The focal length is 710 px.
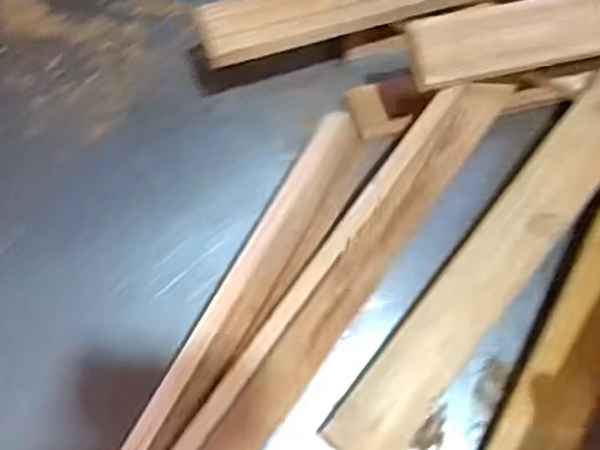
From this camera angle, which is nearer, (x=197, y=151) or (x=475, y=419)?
(x=475, y=419)

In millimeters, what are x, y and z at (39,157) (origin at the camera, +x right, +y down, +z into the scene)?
(-220, -58, 595)

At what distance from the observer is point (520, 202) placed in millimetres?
550

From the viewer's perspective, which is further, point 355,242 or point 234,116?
point 234,116

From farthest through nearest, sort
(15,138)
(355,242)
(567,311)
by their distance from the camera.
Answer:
1. (15,138)
2. (567,311)
3. (355,242)

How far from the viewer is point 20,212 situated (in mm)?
576

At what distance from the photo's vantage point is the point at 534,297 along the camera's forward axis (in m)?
0.562

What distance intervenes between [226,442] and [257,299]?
92 millimetres

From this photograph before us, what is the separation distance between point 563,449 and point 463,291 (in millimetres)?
123

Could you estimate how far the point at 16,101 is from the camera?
1.991 ft

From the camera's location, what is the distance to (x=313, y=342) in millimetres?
475

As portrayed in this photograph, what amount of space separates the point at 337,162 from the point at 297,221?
0.200ft

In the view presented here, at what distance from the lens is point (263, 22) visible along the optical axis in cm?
53.2

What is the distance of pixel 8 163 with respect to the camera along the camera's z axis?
0.590 meters

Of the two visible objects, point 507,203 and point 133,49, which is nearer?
point 507,203

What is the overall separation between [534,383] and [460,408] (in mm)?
59

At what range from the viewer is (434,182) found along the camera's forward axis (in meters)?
0.524

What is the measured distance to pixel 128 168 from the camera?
23.75 inches

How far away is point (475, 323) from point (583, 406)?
0.091 meters

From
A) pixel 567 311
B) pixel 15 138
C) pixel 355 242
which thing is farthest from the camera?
pixel 15 138

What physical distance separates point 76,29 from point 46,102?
0.079m

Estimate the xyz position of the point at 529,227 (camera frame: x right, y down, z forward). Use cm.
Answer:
(17.1, 0.1, 54.1)

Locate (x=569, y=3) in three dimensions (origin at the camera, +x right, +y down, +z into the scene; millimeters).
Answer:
(202, -165, 528)
